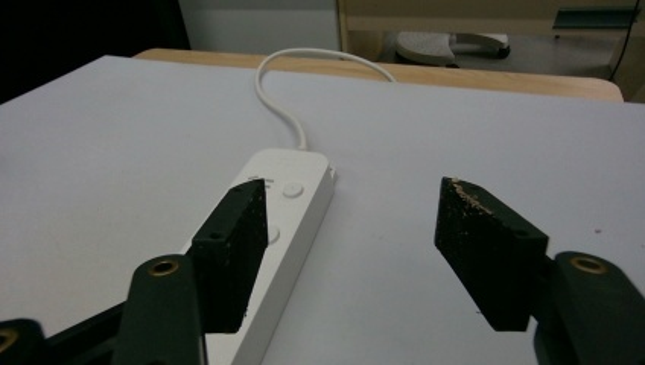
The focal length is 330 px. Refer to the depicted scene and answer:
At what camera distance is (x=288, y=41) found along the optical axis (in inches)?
59.33

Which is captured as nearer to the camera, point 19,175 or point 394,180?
point 394,180

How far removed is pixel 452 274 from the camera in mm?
209

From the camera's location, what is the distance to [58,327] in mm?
211

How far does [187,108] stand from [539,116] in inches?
15.82

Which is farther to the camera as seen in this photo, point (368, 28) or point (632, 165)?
point (368, 28)

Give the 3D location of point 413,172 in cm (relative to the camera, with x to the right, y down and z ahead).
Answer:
(7.9, -0.8, 28.6)

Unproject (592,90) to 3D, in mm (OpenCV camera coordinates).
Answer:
(324, -110, 393)

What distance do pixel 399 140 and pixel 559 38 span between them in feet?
7.211

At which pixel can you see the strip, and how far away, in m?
(294, 203), 0.230 m

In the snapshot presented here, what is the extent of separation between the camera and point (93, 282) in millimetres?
234

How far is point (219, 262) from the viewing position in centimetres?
7.0

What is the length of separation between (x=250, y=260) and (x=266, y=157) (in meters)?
0.193

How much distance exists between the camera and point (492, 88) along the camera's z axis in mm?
420

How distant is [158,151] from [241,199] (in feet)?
1.016

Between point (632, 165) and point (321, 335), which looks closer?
point (321, 335)

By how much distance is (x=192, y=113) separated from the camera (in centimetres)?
41.3

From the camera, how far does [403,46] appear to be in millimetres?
1780
